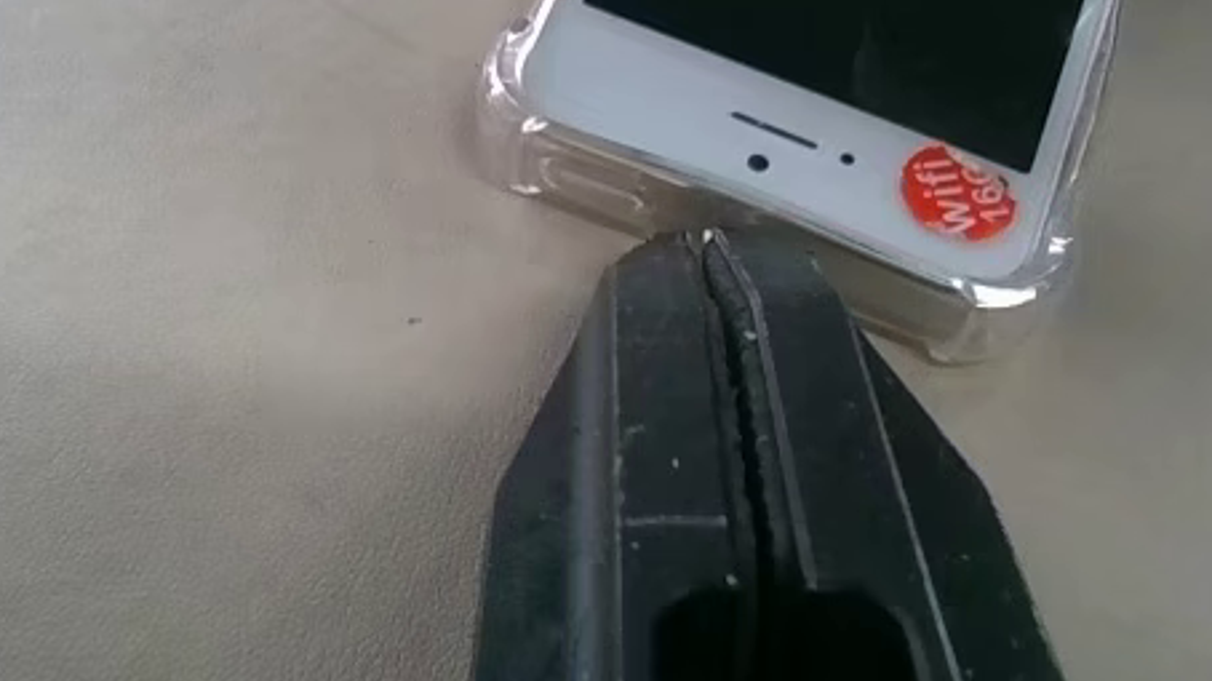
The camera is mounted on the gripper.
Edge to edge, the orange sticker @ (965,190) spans 0.4 in.
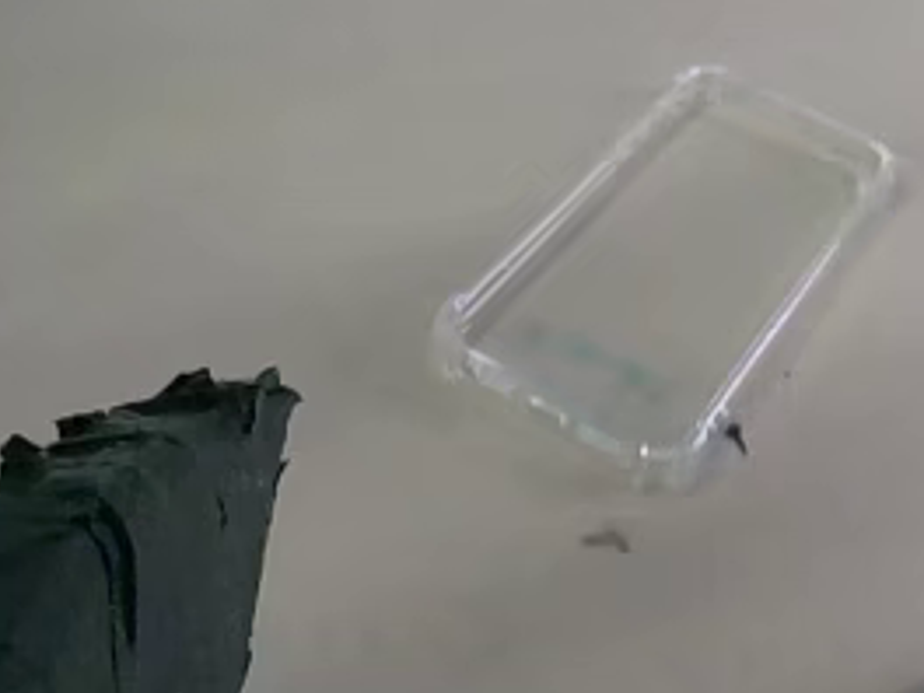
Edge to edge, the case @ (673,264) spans 2.5 in.
